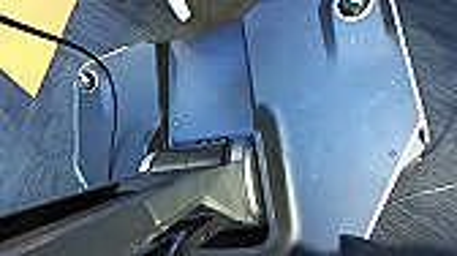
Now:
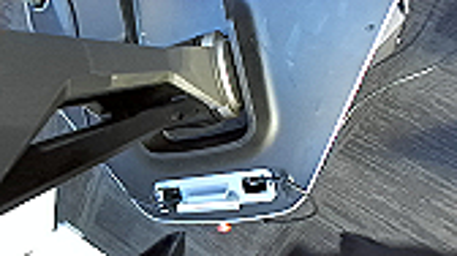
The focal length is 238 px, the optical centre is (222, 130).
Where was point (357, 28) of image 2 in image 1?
[379, 152]
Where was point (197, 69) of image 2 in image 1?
[226, 186]
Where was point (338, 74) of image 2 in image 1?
[361, 192]
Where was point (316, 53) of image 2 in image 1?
[339, 168]
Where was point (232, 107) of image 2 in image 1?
[254, 215]
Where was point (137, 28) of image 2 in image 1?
[170, 118]
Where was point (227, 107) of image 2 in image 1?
[250, 217]
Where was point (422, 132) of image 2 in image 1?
[451, 243]
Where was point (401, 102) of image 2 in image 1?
[425, 208]
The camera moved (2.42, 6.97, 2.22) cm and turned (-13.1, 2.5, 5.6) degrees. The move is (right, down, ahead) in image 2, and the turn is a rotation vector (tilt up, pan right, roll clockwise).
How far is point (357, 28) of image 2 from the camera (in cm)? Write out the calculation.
Match in image 1: (379, 152)
Lens distortion: small
Corrected for the turn = (379, 152) rotated by (13.1, -2.5, -5.6) degrees = (365, 83)
Parallax in y = 83 − 28 = 55 px
Pixels from centre = 83 − 130 = -47 px
Depth = (focal length × move down − pixels from centre × move ahead) / parallax = (238 × 6.97 − (-47) × 2.22) / 55 = (1658.86 − (-104.34)) / 55 = 1763.2 / 55 = 32.1 cm
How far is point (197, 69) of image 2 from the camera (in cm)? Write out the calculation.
Match in image 1: (226, 186)
Lens distortion: small
Corrected for the turn = (226, 186) rotated by (13.1, -2.5, -5.6) degrees = (218, 131)
Parallax in y = 131 − 69 = 62 px
Pixels from centre = 131 − 130 = 1 px
Depth = (focal length × move down − pixels from centre × move ahead) / parallax = (238 × 6.97 − 1 × 2.22) / 62 = (1658.86 − 2.22) / 62 = 1656.64 / 62 = 26.7 cm
